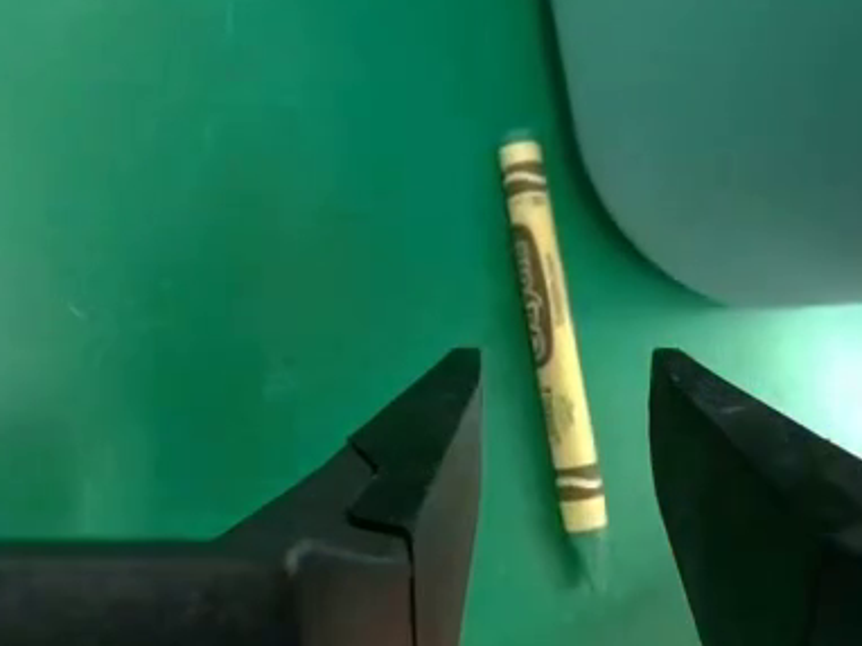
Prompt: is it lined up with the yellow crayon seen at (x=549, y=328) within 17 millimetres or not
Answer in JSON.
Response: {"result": true}

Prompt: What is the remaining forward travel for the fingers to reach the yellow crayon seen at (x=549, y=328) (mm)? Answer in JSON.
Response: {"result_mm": 35}

